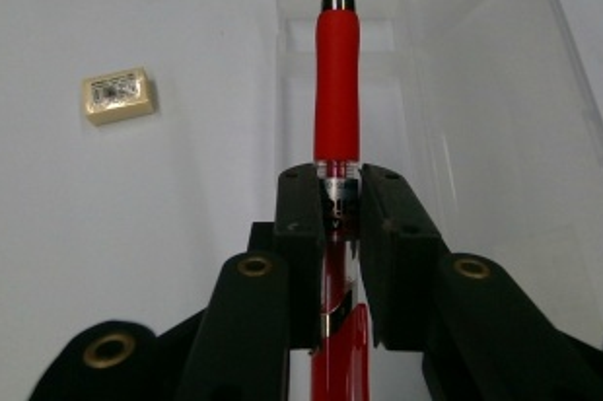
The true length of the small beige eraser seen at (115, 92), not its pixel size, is 33 mm.
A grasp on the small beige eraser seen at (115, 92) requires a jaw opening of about 23 mm.
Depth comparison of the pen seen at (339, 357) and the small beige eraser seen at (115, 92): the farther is the small beige eraser.
